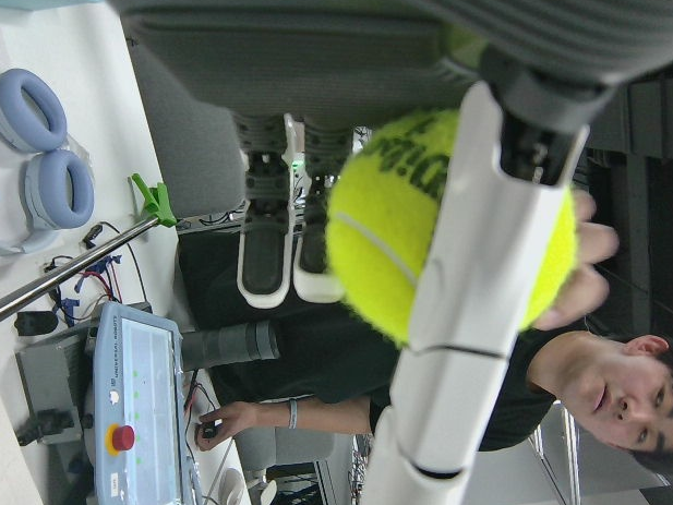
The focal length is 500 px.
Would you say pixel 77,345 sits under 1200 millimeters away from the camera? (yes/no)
Yes
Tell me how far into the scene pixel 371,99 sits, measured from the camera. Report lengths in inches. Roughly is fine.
4 inches
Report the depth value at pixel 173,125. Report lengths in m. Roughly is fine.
1.06 meters
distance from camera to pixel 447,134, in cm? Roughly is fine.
9 centimeters
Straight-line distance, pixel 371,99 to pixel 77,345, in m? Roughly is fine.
0.61 meters
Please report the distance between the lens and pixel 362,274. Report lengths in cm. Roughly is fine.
11 centimeters
